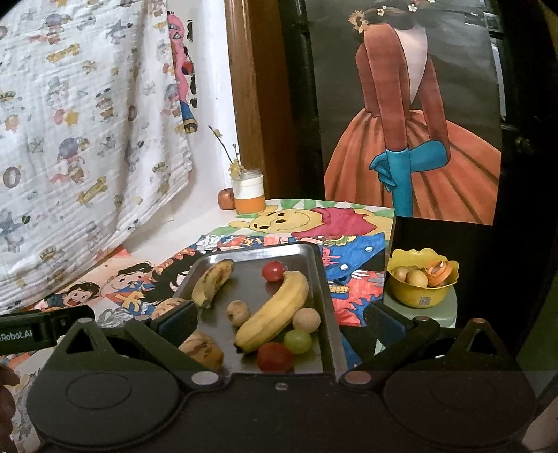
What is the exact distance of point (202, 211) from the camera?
0.69m

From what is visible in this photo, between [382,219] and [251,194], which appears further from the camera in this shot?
[251,194]

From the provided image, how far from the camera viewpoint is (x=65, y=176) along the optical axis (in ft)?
1.06

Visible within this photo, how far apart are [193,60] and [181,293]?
24.35 inches

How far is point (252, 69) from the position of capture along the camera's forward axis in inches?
23.29

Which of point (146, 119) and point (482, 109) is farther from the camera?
point (482, 109)

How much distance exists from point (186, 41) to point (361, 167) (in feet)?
2.13

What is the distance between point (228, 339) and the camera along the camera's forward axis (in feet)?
0.85

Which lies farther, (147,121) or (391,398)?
(147,121)

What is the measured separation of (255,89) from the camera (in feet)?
2.01

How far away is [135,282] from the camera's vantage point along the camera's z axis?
0.38 metres

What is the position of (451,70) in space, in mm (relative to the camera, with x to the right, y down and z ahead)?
(493, -493, 513)

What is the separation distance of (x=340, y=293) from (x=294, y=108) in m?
0.70

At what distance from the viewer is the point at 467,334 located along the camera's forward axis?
65 mm

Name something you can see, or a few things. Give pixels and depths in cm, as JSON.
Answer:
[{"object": "yellow bowl", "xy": [419, 292], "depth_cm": 56.9}, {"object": "spotted banana", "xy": [212, 279], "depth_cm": 33.6}, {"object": "metal tray", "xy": [314, 254], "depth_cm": 38.0}, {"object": "reddish fruit", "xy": [226, 198], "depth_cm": 69.0}, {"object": "flower sprig", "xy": [235, 169], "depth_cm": 55.4}, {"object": "yellow banana", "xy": [276, 310], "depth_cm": 25.0}]

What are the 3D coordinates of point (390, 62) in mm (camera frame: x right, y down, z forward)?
(322, -525, 592)

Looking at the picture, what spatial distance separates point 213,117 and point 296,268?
54.6 cm

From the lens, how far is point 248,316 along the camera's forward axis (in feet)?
0.90
